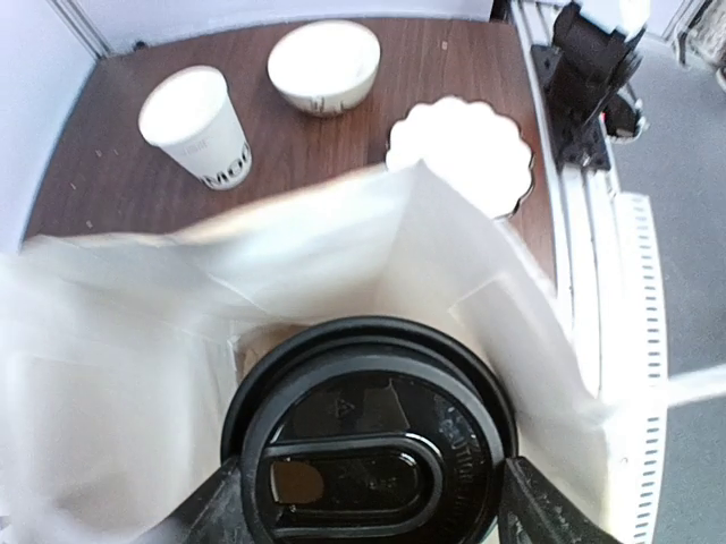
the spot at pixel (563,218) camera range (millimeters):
351
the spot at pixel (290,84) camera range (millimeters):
358
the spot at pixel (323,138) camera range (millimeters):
390
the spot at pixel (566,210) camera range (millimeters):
352
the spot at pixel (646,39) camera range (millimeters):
411
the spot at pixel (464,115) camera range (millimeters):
346
